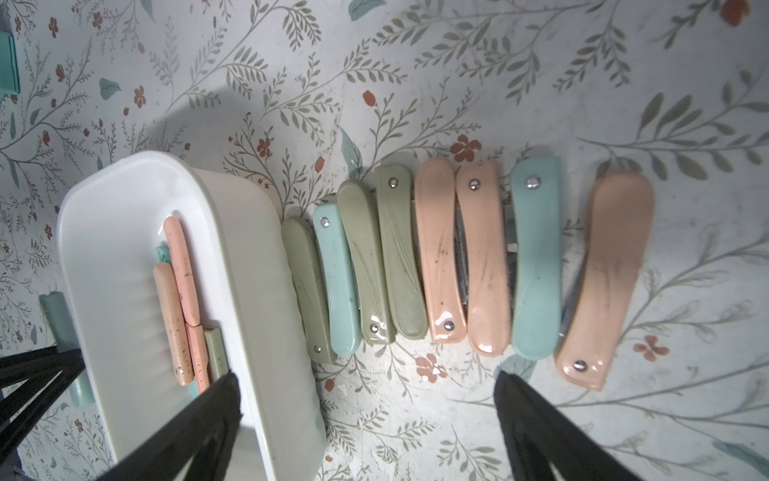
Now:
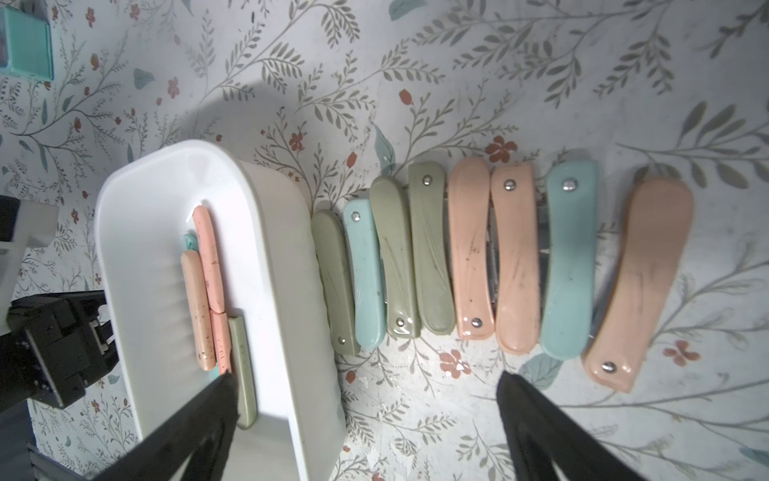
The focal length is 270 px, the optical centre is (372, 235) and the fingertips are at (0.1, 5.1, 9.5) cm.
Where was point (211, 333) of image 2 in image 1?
[188, 346]
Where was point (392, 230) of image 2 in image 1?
[361, 235]
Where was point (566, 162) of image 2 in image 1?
[529, 159]
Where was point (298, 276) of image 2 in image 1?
[269, 286]
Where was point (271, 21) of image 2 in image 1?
[233, 26]
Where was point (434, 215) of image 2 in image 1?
[402, 218]
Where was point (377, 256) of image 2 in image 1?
[347, 262]
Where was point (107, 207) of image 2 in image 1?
[69, 220]
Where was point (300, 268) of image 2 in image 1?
[270, 277]
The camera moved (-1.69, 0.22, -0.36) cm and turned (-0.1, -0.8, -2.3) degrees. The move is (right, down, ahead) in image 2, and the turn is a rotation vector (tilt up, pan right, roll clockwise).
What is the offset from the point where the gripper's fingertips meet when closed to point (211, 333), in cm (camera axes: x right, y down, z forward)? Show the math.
Same point in image 1: (188, 346)
Lens distortion: small
Without the rotation = (188, 346) rotated by (0.1, 0.8, 2.3) degrees = (189, 337)
Shift in x = 189 − 211 = -22 px
Pixels from centre = 189 − 372 = -183 px
Depth = (focal length × move right − pixels from centre × move ahead) / shift = (270 × (-1.69) − (-183) × (-0.36)) / (-22) = (-456.3 − 65.88) / (-22) = -522.18 / (-22) = 23.7 cm
Right of the camera ≈ -14.1 cm
Down from the camera ≈ 8.0 cm
From the fingertips = (right, down, depth) − fingertips = (-14.1, 8.0, 23.7) − (0.1, 5.1, 9.5) = (-14.2, 2.9, 14.2) cm
If I closed now, would that point be between the fingertips? no
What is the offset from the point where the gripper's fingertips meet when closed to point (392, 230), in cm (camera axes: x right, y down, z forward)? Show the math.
Same point in image 1: (361, 235)
Lens distortion: small
Without the rotation = (361, 235) rotated by (0.1, 0.8, 2.3) degrees = (365, 234)
Shift in x = 365 − 392 = -27 px
Pixels from centre = 365 − 372 = -7 px
Depth = (focal length × move right − pixels from centre × move ahead) / shift = (270 × (-1.69) − (-7) × (-0.36)) / (-27) = (-456.3 − 2.52) / (-27) = -458.82 / (-27) = 17.0 cm
Right of the camera = (x − centre x) × depth / focal length = (392 − 372) × 17.0 / 270 = 1.3 cm
Down from the camera = (y − centre y) × depth / focal length = (230 − 235) × 17.0 / 270 = -0.3 cm
From the fingertips = (right, down, depth) − fingertips = (1.3, -0.3, 17.0) − (0.1, 5.1, 9.5) = (1.2, -5.4, 7.5) cm
If I closed now, would that point be between the fingertips? no
